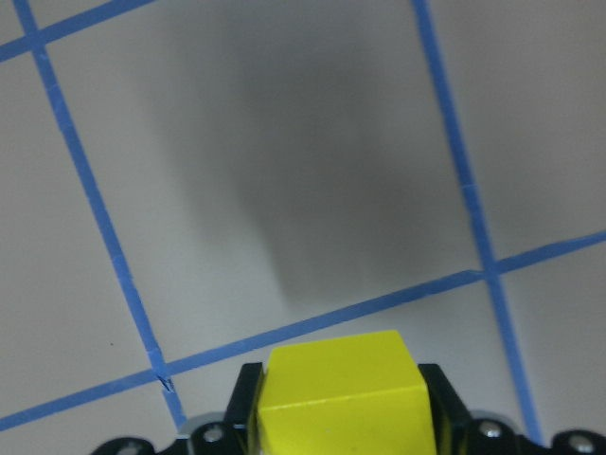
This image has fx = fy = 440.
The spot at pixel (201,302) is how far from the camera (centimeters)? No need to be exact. Roughly 31 centimeters.
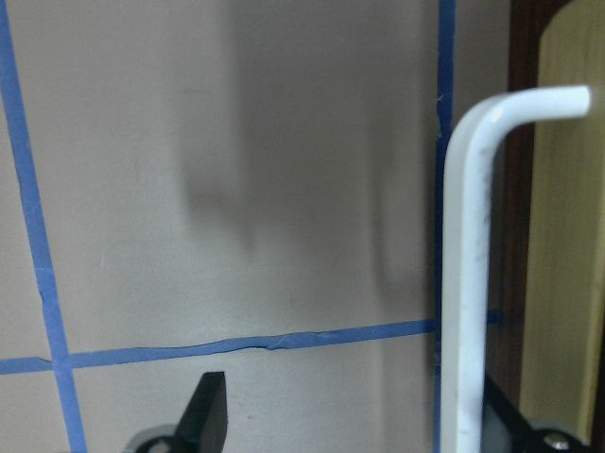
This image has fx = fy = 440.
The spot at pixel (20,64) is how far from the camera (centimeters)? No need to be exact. Roughly 23 centimeters.
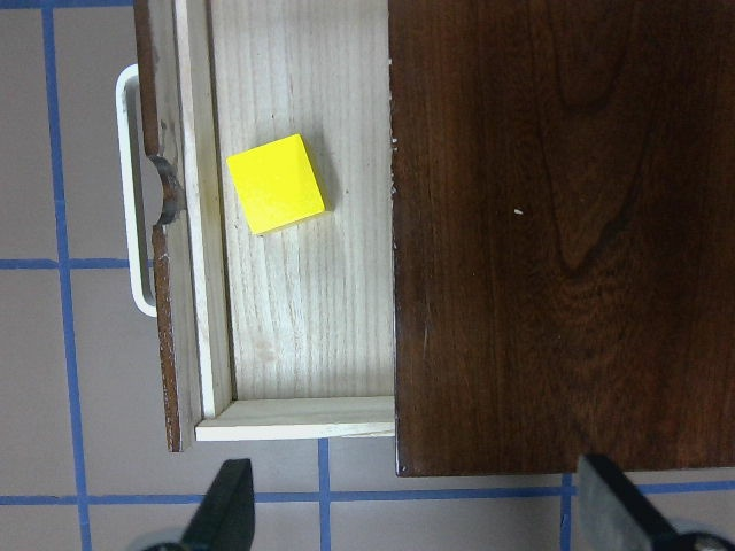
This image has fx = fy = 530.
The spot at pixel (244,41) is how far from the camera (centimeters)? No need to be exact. Roughly 37 centimeters.
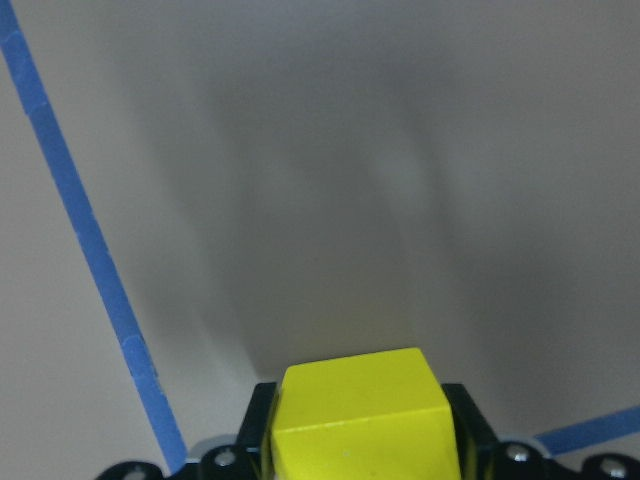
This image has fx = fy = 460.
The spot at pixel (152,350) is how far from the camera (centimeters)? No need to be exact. Roughly 18 centimeters.
